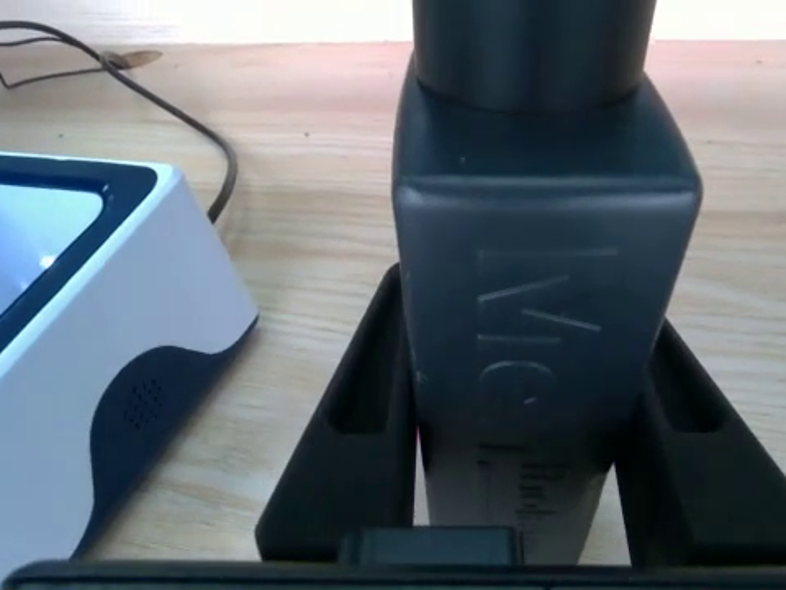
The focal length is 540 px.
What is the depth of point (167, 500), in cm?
15.0
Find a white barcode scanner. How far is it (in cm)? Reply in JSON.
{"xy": [102, 310], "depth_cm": 13.1}
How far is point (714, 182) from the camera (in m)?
0.245
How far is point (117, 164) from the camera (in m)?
0.156
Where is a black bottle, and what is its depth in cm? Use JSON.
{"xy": [546, 181], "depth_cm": 5.7}
